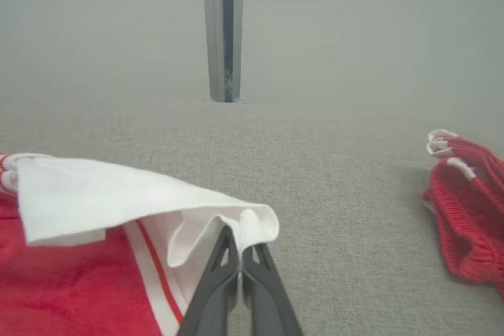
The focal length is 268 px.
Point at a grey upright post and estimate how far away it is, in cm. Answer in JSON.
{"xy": [218, 45], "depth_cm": 56.4}
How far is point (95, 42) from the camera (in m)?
0.561
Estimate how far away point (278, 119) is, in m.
0.320
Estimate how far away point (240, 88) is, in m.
0.629
